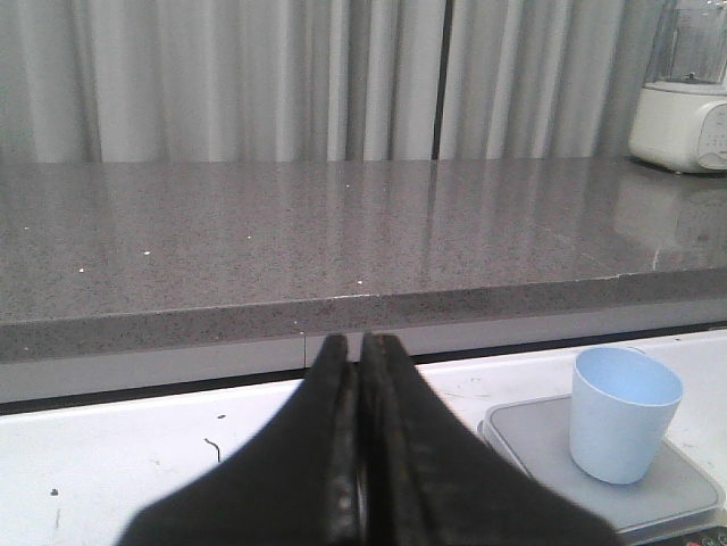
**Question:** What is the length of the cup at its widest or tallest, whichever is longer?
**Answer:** About 4.1 inches.

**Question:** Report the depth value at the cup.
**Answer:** 15.9 inches or so.

